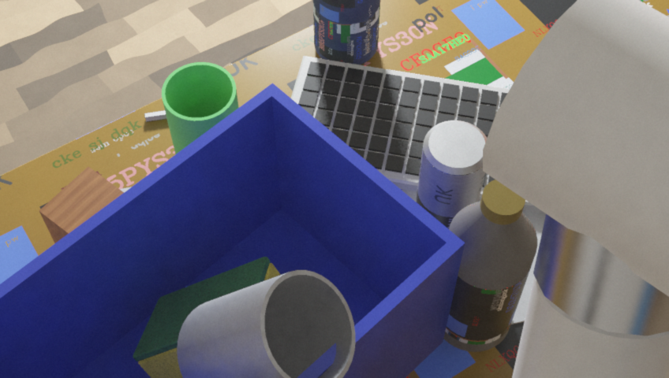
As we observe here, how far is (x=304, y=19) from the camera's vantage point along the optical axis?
74.42 inches

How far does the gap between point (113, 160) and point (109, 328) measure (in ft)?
0.64

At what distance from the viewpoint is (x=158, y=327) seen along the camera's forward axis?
0.78 meters

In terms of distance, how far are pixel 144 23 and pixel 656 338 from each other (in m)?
1.60

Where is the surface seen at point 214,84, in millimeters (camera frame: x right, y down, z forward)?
(-109, -95, 900)

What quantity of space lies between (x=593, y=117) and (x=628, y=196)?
32mm

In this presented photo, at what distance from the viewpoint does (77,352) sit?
2.604 feet

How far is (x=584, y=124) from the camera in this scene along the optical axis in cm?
36.8

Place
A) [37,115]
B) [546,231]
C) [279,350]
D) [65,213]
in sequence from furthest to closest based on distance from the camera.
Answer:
1. [37,115]
2. [65,213]
3. [279,350]
4. [546,231]

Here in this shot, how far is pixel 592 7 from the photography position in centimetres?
38.1

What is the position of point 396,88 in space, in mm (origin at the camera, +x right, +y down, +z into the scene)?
(60, -98, 961)

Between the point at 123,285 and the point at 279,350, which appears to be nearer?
the point at 279,350

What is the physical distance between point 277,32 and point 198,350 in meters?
1.29

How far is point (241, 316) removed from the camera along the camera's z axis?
2.010 ft

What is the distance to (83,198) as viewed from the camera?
844 millimetres

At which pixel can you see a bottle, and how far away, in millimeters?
[490, 268], 713 millimeters

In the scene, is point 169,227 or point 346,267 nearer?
point 169,227

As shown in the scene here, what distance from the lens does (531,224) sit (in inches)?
28.83
